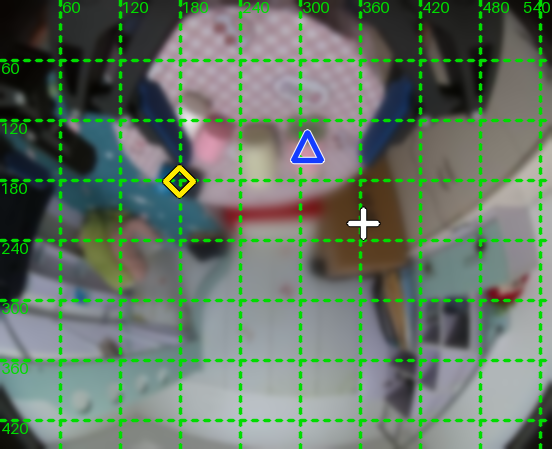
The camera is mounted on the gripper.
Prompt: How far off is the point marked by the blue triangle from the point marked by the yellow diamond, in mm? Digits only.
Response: 296

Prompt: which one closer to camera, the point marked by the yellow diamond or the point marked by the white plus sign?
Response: point marked by the yellow diamond

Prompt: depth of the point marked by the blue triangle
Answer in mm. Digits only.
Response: 322

